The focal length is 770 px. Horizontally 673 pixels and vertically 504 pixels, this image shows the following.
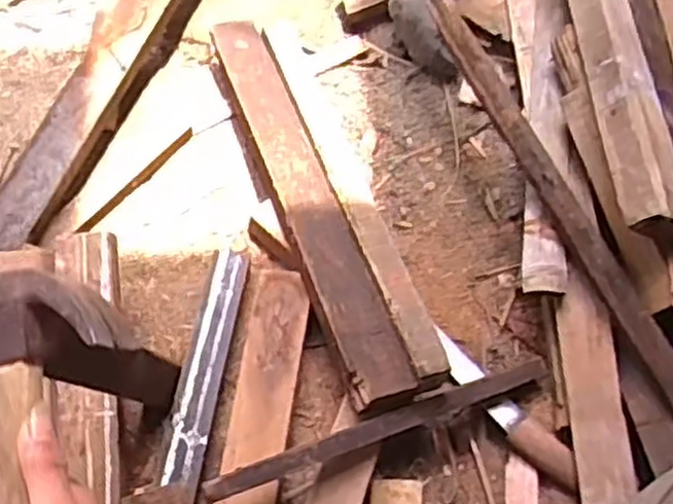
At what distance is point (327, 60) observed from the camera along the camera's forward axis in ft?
3.497

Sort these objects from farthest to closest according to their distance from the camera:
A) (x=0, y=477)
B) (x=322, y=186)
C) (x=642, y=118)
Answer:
1. (x=322, y=186)
2. (x=642, y=118)
3. (x=0, y=477)

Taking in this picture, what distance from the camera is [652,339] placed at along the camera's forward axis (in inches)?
31.20

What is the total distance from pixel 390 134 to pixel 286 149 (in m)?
0.174

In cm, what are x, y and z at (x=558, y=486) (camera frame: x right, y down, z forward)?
(23.5, 24.8, 82.1)

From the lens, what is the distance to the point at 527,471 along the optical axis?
0.839m

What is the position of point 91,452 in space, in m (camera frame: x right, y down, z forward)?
(-0.252, 0.205, 0.774)

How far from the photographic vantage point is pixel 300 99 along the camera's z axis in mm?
974

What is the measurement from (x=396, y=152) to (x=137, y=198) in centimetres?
34.0

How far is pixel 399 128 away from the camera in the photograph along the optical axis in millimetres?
1037

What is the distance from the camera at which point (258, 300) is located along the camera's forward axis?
0.871 m

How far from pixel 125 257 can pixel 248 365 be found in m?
0.214

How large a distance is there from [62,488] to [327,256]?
1.709 ft

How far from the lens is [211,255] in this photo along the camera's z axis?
0.911 metres

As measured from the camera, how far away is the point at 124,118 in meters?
1.015

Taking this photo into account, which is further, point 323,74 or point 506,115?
point 323,74

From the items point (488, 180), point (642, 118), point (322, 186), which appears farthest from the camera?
point (488, 180)

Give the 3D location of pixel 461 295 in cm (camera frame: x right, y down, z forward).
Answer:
(15.1, 5.3, 94.0)

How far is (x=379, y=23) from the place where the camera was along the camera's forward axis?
1.088m

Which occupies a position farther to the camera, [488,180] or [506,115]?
[488,180]

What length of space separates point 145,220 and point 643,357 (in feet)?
1.932

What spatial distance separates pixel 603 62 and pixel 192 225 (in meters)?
0.505
